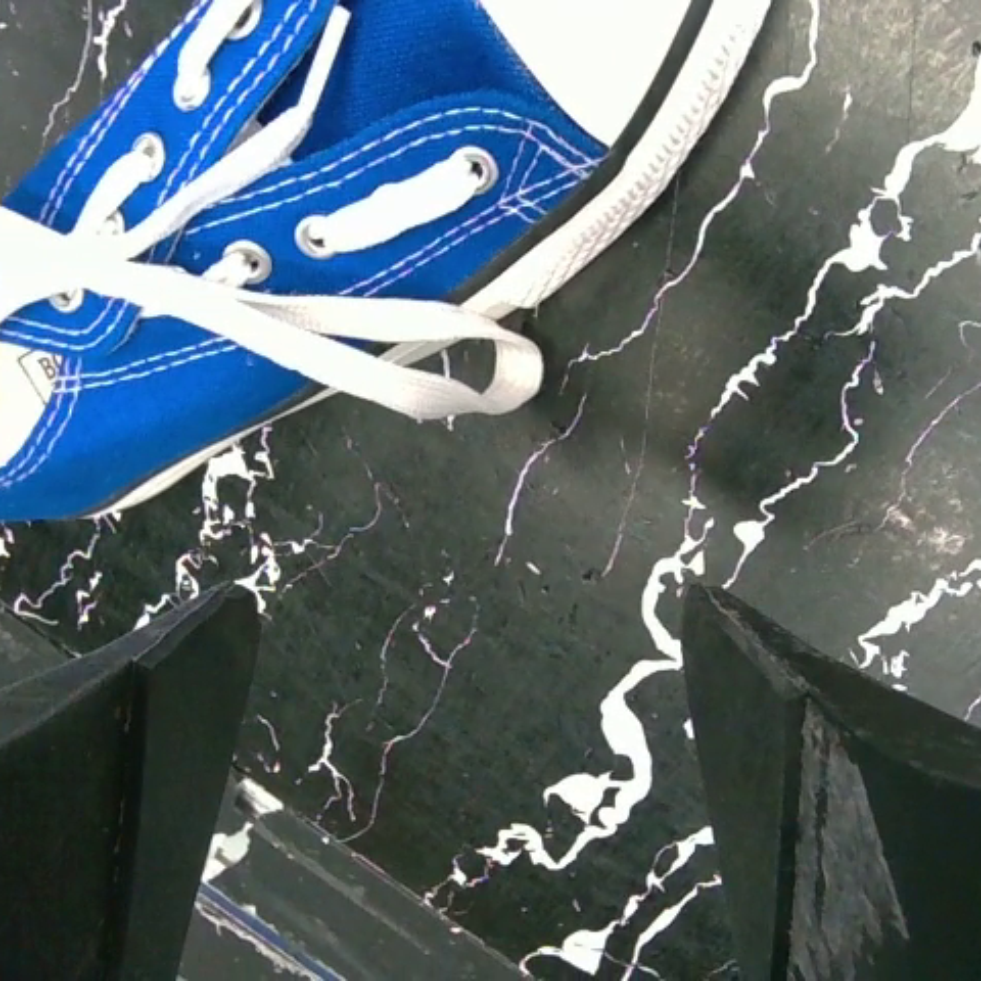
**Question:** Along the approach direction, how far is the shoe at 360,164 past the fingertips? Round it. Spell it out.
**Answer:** Three inches

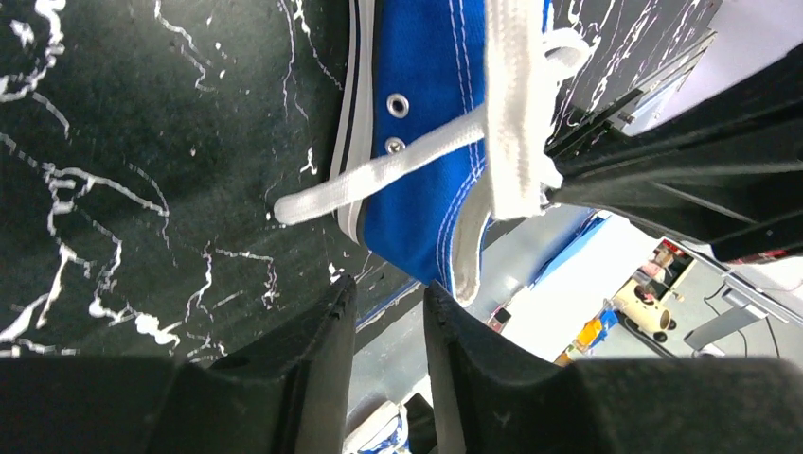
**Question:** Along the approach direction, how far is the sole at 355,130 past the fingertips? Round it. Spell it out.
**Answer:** Two inches

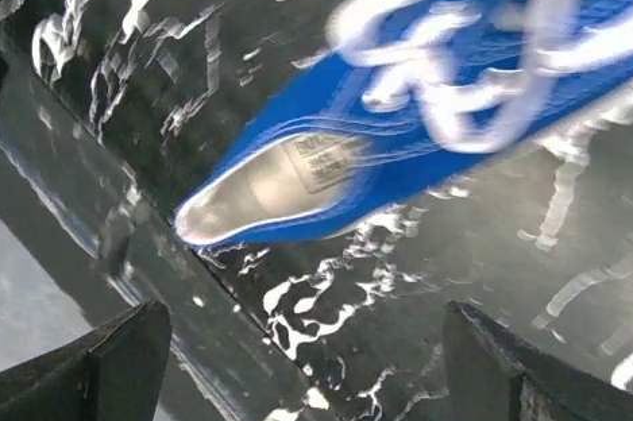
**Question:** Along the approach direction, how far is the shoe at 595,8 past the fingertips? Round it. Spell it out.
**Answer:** Three inches

